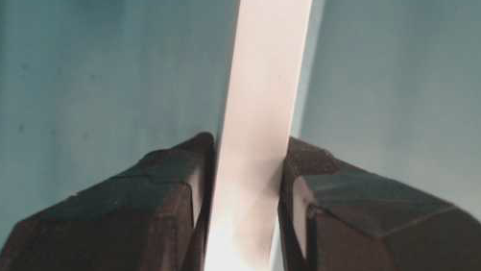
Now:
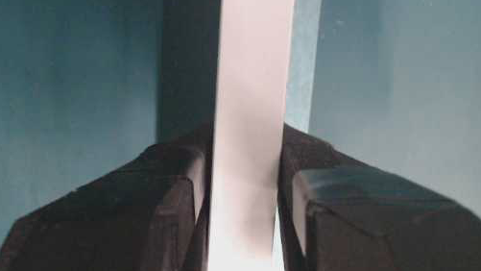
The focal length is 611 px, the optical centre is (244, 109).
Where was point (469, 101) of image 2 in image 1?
[390, 64]
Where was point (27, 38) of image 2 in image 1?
[189, 14]
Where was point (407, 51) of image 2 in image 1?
[362, 37]
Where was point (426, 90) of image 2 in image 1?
[370, 57]
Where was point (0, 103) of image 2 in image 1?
[171, 43]
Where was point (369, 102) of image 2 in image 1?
[343, 60]
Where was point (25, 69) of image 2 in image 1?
[186, 28]
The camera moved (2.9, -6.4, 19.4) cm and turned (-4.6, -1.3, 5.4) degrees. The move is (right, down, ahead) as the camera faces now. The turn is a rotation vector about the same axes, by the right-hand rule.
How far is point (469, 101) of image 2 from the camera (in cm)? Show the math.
In image 1: (390, 64)
Lens distortion: small
Corrected for the turn = (390, 64) rotated by (4.6, 1.3, -5.4) degrees = (399, -1)
Shift in y = -1 - 101 = -102 px
Pixels from centre = -1 - 109 = -110 px
Depth = (focal length * move down - pixels from centre * move ahead) / shift = (611 * (-6.4) - (-110) * 19.4) / (-102) = (-3910.4 - (-2134)) / (-102) = -1776.4 / (-102) = 17.4 cm
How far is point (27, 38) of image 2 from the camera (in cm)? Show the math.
In image 1: (189, 14)
Lens distortion: small
Corrected for the turn = (189, 14) rotated by (4.6, 1.3, -5.4) degrees = (191, -32)
Shift in x = 191 - 27 = 164 px
Pixels from centre = 191 - 244 = -53 px
Depth = (focal length * move right - pixels from centre * move ahead) / shift = (611 * 2.9 - (-53) * 19.4) / 164 = (1771.9 - (-1028.2)) / 164 = 2800.1 / 164 = 17.1 cm
